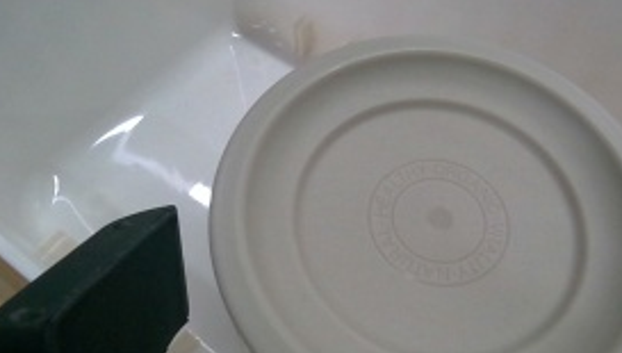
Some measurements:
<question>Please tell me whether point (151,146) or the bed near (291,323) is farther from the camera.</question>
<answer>Not found.</answer>
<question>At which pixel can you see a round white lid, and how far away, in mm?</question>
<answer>(443,233), 85 millimeters</answer>
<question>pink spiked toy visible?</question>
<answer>No.</answer>
